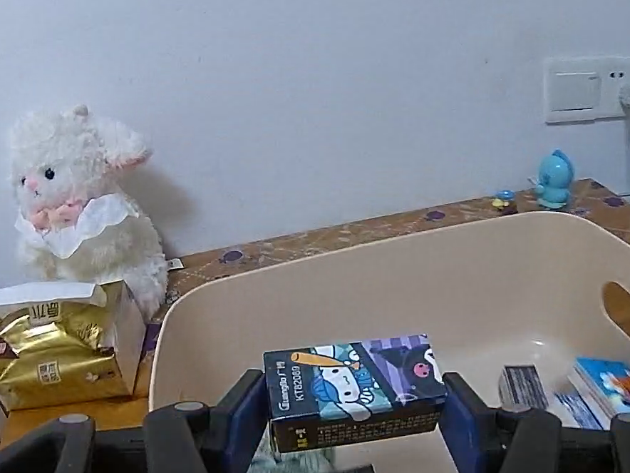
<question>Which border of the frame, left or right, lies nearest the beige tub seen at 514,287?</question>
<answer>right</answer>
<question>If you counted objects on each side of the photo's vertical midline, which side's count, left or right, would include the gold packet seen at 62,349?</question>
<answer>left</answer>
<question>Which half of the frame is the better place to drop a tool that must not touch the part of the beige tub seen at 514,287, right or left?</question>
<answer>left</answer>
